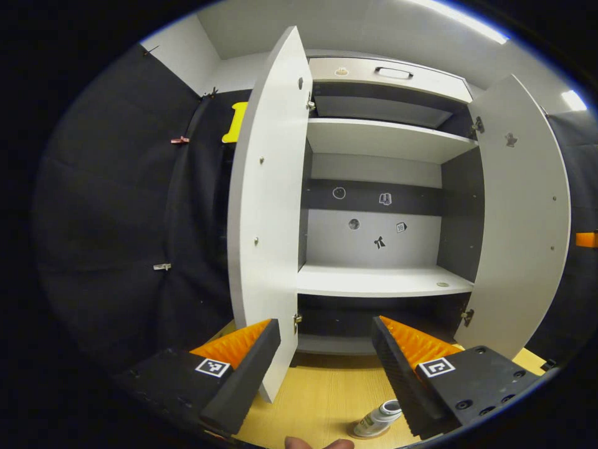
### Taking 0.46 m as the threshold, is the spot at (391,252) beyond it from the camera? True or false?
true

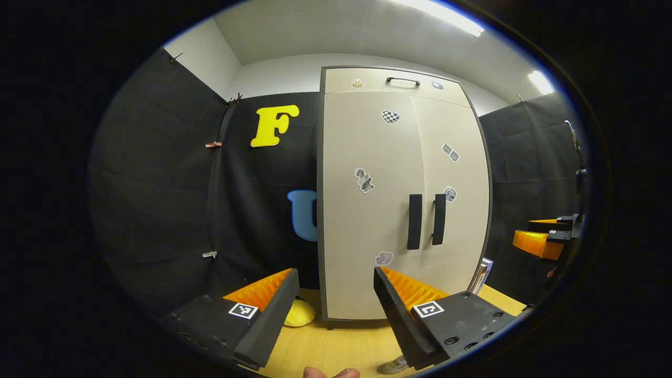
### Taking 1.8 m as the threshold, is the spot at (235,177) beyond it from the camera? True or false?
false

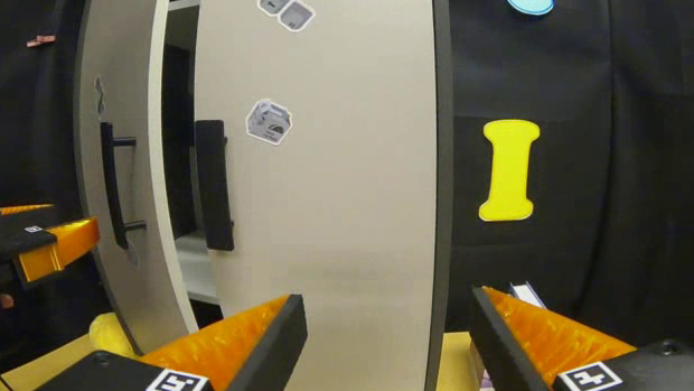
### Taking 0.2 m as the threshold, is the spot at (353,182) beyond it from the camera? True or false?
true

